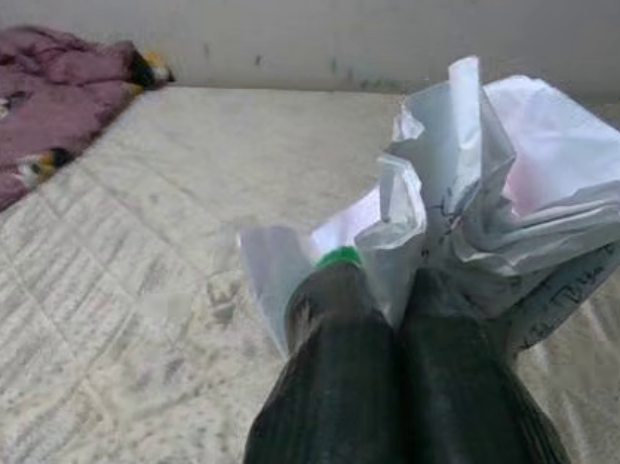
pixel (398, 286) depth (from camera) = 0.080 meters
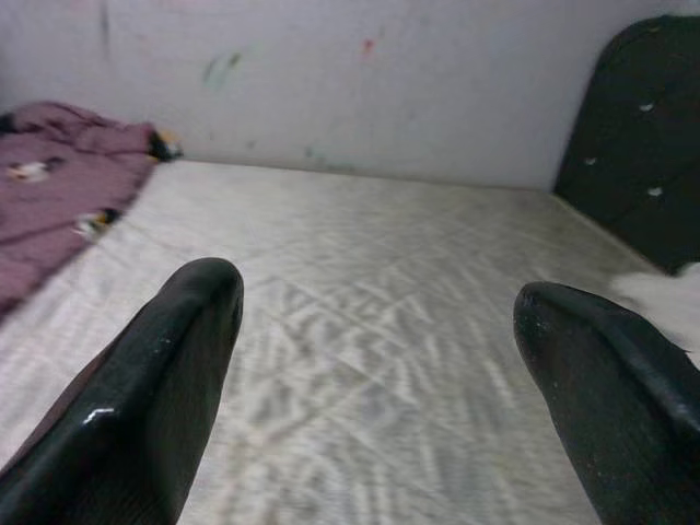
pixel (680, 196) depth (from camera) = 1.011 meters
